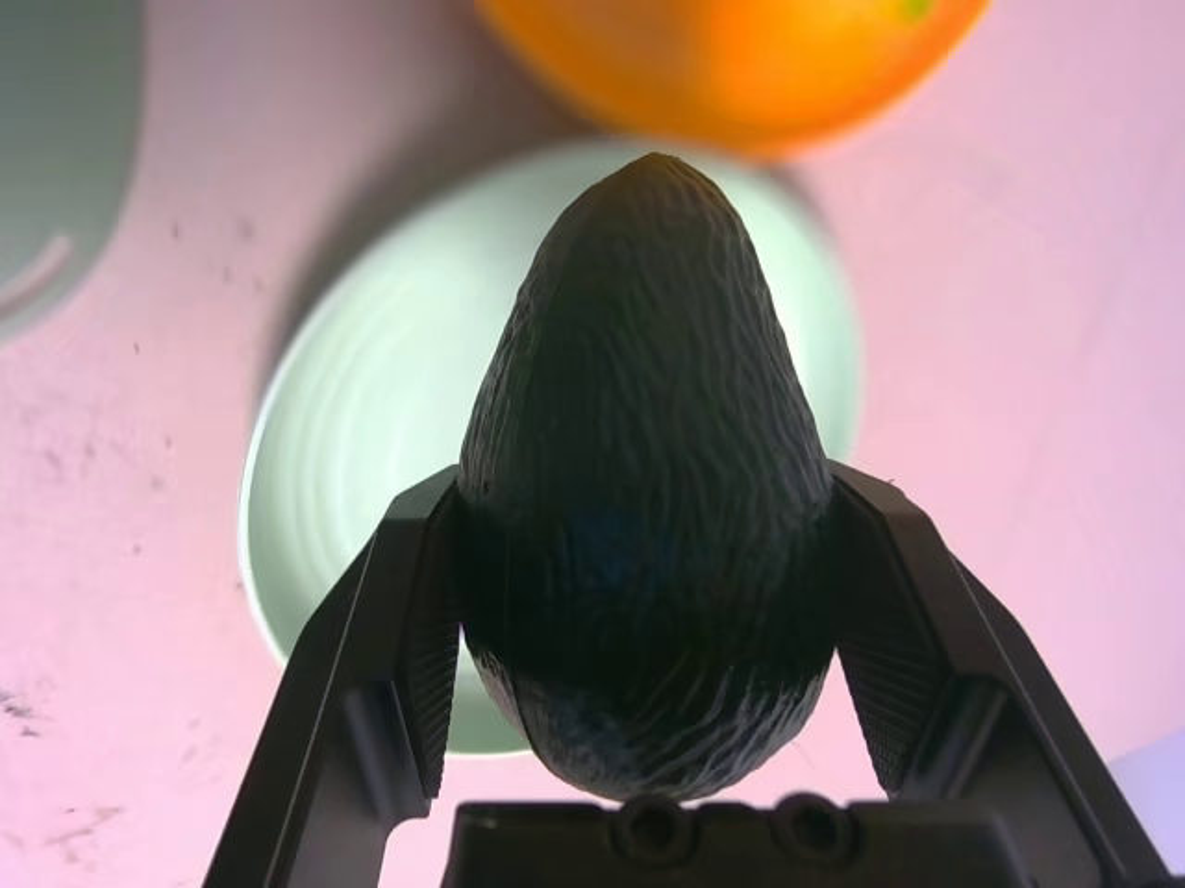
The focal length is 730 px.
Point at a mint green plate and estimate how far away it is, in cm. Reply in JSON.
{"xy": [373, 393], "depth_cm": 19.4}
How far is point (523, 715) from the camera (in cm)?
10.2
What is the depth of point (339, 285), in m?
0.179
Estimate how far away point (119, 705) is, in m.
0.210
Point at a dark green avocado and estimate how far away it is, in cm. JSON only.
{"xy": [643, 481], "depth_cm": 8.8}
